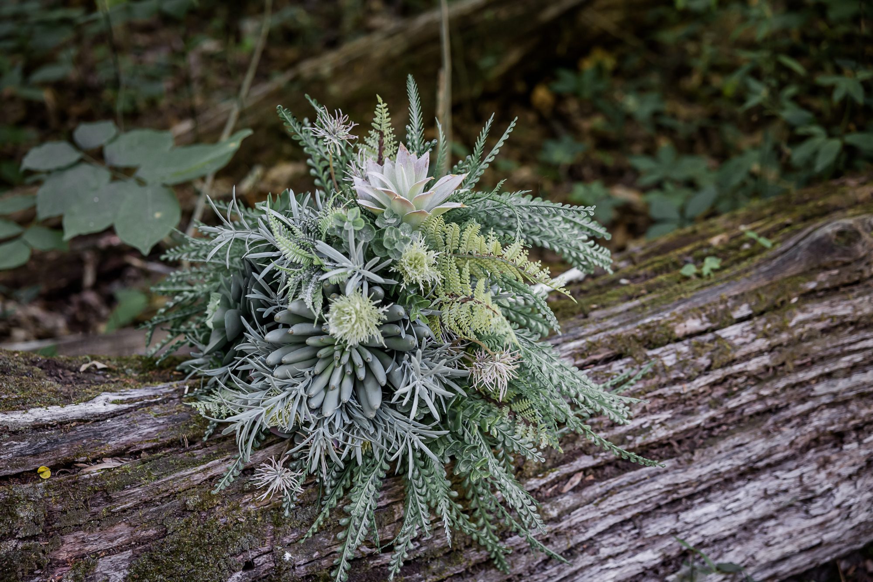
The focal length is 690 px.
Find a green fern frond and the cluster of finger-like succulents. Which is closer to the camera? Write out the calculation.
Green fern frond: pixel (381, 134), depth ≈ 62.0 cm
Cluster of finger-like succulents: pixel (344, 348), depth ≈ 56.2 cm
Comparison: 56.2 < 62.0
Closer: cluster of finger-like succulents
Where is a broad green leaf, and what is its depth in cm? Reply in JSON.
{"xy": [190, 160], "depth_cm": 80.9}
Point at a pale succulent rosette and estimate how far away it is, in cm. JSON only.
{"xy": [407, 188], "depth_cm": 57.3}
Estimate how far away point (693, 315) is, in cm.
74.5
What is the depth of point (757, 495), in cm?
70.5
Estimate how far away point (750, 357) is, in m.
0.730
